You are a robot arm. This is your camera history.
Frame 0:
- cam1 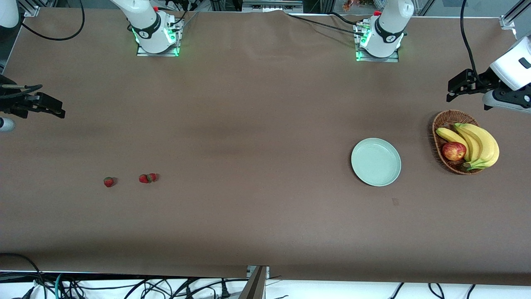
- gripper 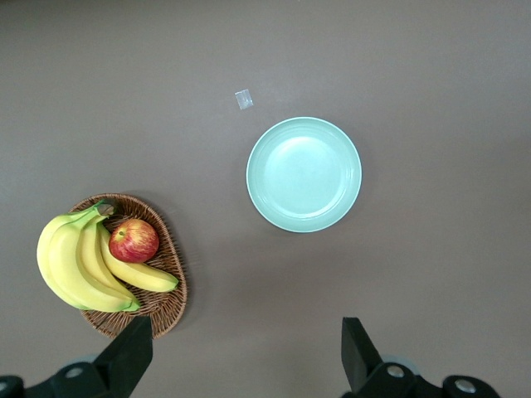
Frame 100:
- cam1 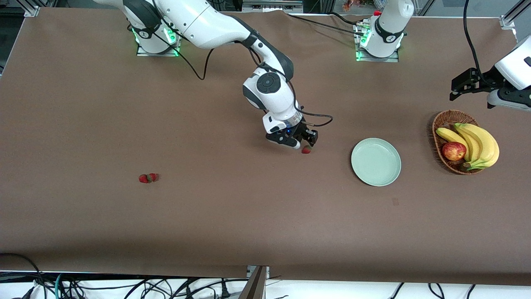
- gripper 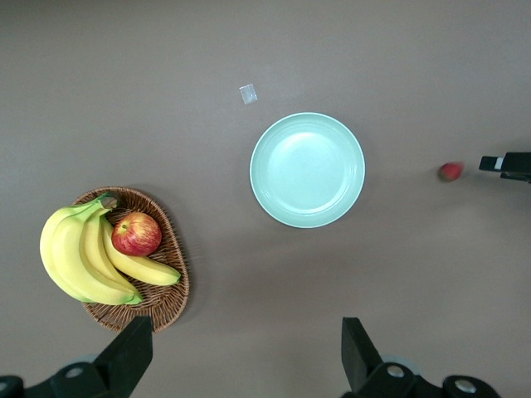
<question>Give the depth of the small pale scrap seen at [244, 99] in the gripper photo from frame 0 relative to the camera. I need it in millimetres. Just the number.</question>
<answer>555</answer>
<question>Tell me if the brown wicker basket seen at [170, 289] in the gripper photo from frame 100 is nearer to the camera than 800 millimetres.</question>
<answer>yes</answer>
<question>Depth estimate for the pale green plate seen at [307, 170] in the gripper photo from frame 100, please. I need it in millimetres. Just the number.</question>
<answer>571</answer>
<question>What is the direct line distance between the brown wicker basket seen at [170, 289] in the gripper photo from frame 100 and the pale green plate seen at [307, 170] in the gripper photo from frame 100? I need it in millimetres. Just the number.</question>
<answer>331</answer>
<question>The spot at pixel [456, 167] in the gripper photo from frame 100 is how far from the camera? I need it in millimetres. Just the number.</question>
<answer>563</answer>
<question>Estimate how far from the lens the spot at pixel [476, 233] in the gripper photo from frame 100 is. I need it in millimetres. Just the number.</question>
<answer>589</answer>
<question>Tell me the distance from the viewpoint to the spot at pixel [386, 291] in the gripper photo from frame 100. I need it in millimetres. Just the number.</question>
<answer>605</answer>
